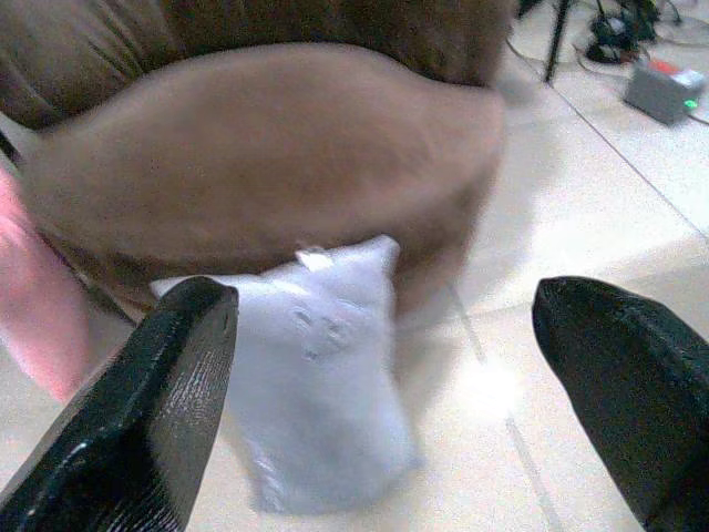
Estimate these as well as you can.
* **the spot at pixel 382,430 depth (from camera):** 61.3 cm.
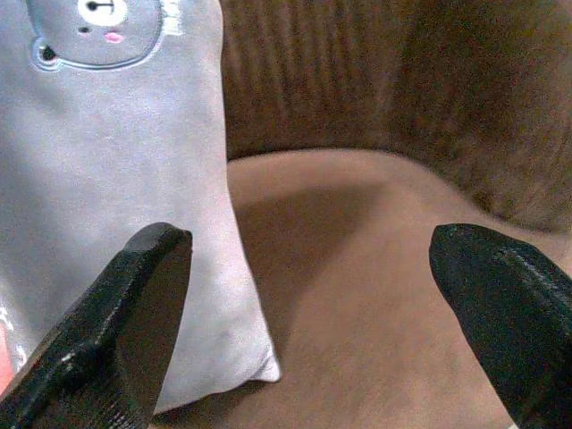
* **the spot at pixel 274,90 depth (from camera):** 64.9 cm.
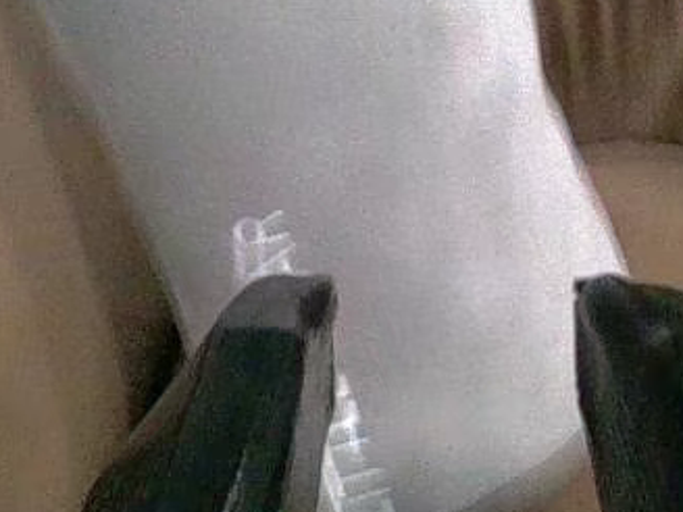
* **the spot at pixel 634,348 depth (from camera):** 7.9 cm.
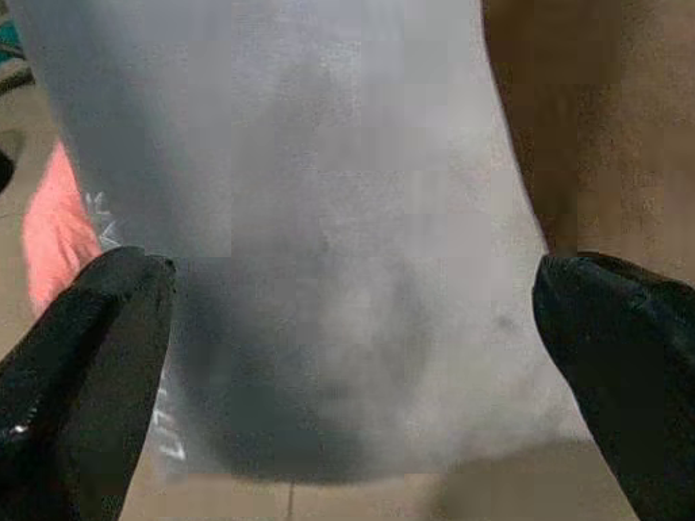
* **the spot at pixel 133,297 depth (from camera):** 7.6 cm.
